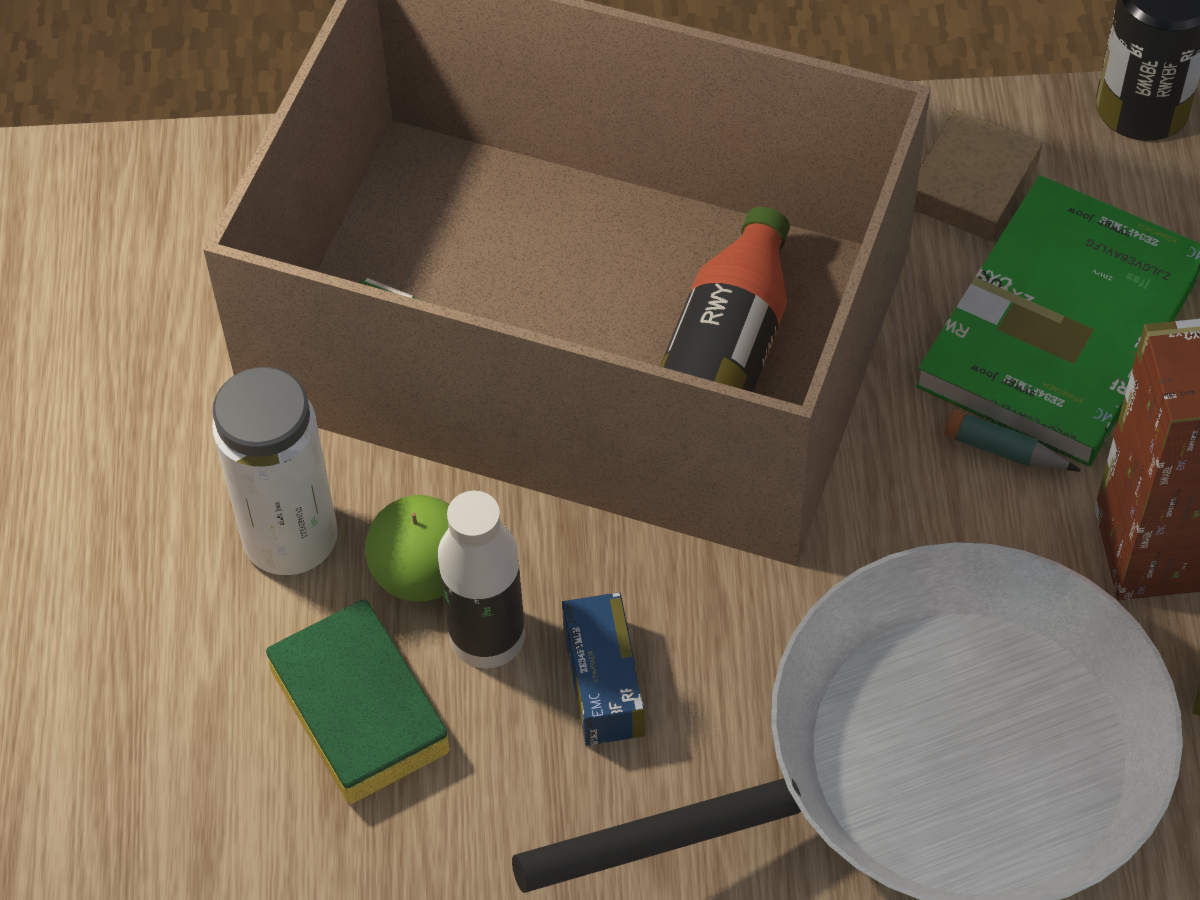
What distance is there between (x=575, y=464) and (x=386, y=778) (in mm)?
230

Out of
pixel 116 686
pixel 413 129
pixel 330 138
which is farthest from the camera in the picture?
pixel 413 129

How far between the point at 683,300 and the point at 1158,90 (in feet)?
1.158

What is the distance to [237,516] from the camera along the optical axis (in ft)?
5.273

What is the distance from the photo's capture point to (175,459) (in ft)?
5.567

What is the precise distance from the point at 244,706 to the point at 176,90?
4.827 ft

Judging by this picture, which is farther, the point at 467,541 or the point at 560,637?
the point at 560,637

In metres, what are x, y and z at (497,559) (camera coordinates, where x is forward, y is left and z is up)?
(1.519, 0.059, -0.063)

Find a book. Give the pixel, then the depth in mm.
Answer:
[1060, 318], 1717 mm

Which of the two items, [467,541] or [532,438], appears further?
[532,438]

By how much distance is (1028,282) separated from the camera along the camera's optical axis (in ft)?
5.686

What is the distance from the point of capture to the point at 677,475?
1604mm

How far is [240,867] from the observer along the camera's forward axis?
1.543 metres

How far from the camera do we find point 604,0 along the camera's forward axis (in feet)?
9.832

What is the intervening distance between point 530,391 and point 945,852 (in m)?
0.368

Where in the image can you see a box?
(603, 669)

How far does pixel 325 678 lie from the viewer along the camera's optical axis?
157.7 centimetres

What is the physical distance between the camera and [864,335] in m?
1.657

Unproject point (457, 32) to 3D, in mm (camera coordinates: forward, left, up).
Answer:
(1737, 94, 277)
